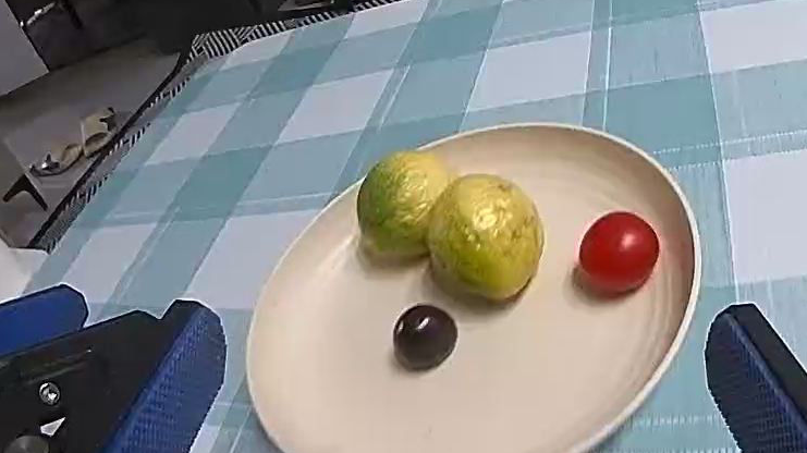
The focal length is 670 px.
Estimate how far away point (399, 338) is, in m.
0.303
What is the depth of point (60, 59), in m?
3.168
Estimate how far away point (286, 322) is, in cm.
34.8
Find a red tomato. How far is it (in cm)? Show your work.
Location: (619, 252)
Opposite edges: (599, 291), (637, 215)
Size in the image = √((637 − 599)² + (291 − 215)²) = 85 px
Real size ≈ 3.9 cm
Distance from the camera = focal length × real size / size in the image = 670 × 3.9 / 85 = 30.7 cm
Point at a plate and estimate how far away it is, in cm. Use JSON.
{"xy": [552, 370], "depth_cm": 28.6}
